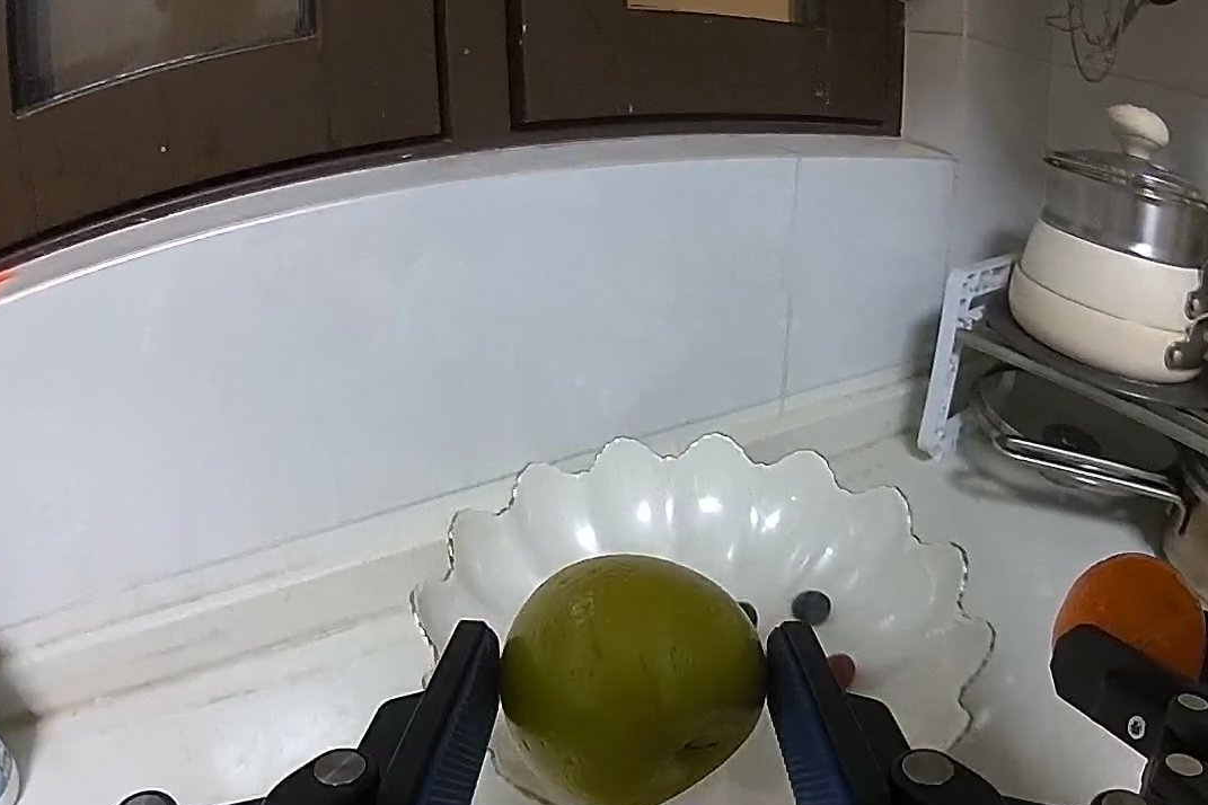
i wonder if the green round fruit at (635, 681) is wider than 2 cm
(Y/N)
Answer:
Y
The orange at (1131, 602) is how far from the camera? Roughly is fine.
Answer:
13 cm
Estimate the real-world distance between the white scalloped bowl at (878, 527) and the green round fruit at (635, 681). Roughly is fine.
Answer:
33 cm
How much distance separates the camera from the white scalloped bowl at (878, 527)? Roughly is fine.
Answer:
39 cm
